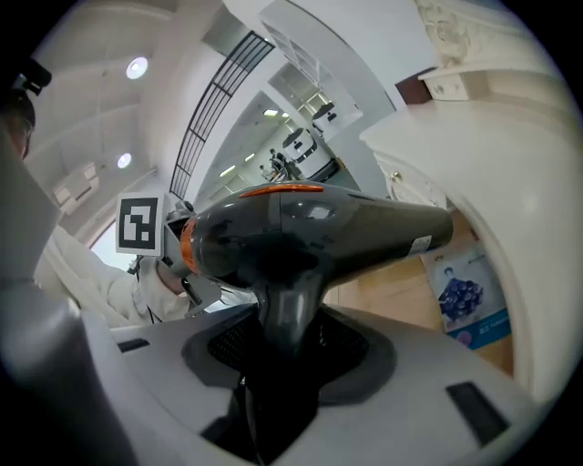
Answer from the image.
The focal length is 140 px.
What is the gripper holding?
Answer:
The gripper is holding a hair dryer by its handle.
The point at 222,156 and the point at 238,116: which one is nearer to the camera?
Answer:
The point at 238,116
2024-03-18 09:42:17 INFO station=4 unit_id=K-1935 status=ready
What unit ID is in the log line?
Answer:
The unit ID in the log line is K-1935.
Are the camera and the handle at 290,315 more than 3 centimetres apart?
Answer:
Yes
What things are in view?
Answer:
In view are a dark grey hair dryer with orange trim, white carved furniture, a black-and-white square marker, a blue and white item with a picture of dark grapes, a black railing and ceiling lights.
What distance separates the point at 286,109 from the camera, in cm? Roughly is fine. Don't use digits.
Answer:
Two hundred thirty-four centimetres
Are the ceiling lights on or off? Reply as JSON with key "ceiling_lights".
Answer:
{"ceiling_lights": "on"}
